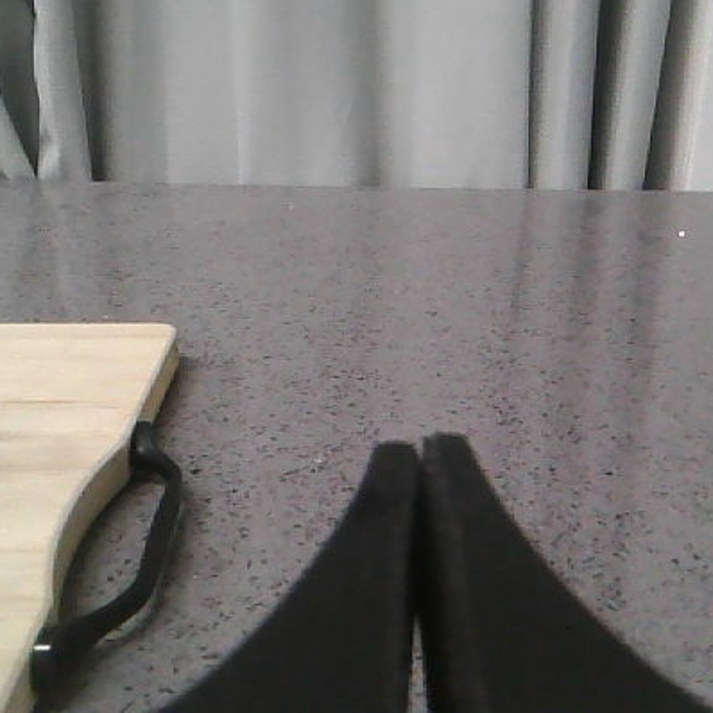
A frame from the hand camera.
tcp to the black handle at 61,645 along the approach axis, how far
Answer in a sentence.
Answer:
Ignoring sideways offset, the black handle at 61,645 is ahead of the fingertips along the gripper's axis by 6.7 cm.
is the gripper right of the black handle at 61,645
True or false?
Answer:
true
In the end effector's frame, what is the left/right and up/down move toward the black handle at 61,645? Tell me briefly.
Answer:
Shift 8.7 cm to the left and 8.7 cm down.
